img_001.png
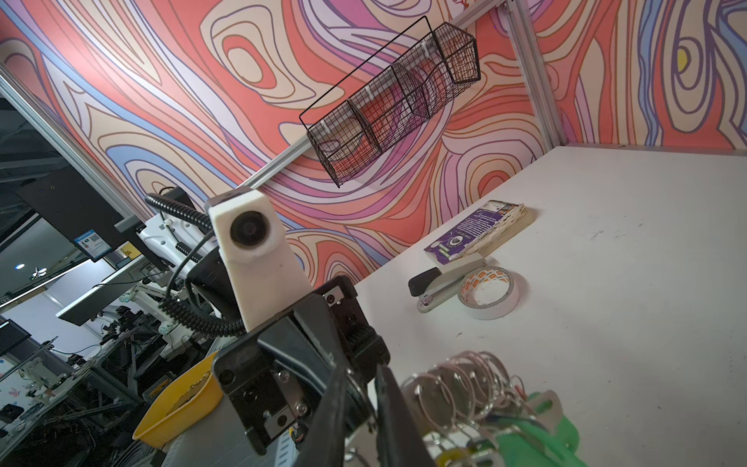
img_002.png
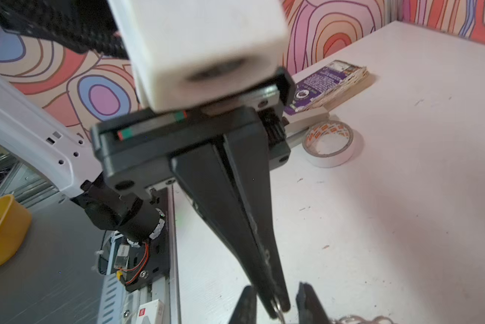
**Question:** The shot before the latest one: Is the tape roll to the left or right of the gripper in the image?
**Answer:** right

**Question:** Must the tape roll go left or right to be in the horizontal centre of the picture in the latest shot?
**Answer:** left

